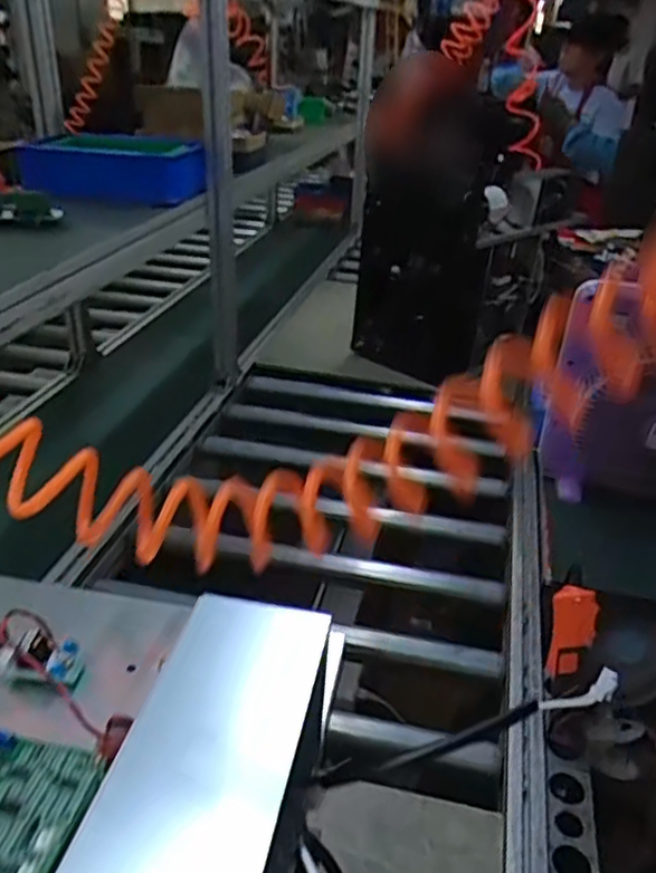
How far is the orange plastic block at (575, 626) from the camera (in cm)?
87.5
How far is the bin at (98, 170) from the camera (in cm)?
128.1
